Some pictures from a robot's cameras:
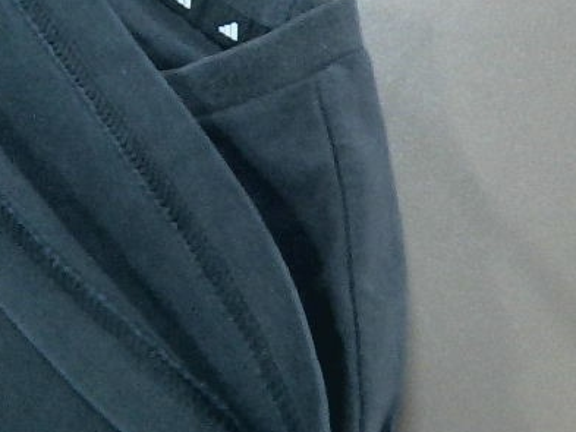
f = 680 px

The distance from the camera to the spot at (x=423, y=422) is 17.2 centimeters.
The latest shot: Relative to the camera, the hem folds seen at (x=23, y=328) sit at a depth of 17.9 centimeters.
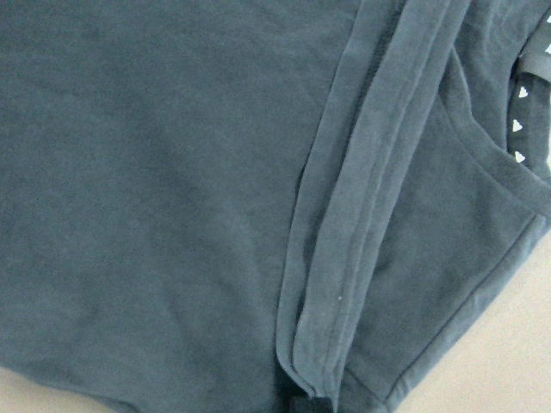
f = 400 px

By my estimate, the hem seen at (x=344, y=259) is 18.3 centimeters from the camera.
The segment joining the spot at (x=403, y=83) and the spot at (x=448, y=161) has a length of 4.6 centimeters.
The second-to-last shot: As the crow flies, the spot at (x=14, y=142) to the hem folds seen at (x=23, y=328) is 5.1 centimeters.
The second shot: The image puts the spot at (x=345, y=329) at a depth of 17.7 centimeters.
